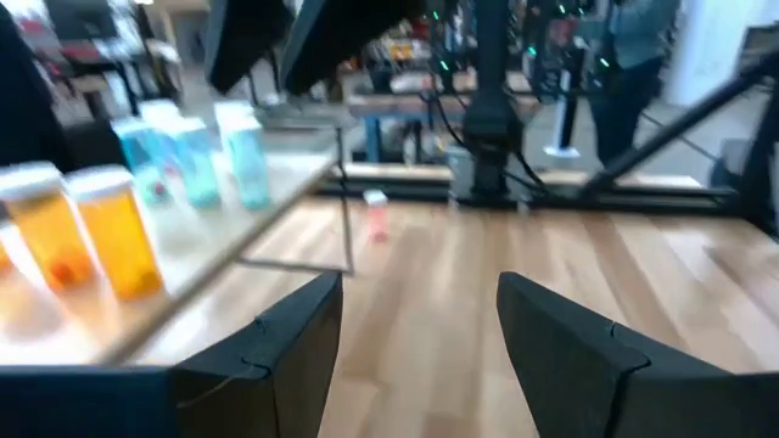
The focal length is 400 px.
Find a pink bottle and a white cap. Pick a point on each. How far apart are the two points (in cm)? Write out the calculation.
Pink bottle: pixel (374, 196), depth ≈ 54.4 cm
White cap: pixel (93, 183), depth ≈ 17.8 cm
Offset in the image plane ≈ 11.3 cm
Depth offset = 54.4 - 17.8 = 36.6 cm
Straight-line distance = √(offset in the image plane² + depth offset²) = √(11.3² + 36.6²) = 38.3 cm
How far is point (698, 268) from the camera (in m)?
0.455
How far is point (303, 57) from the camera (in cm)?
14.2
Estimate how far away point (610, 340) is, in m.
0.068
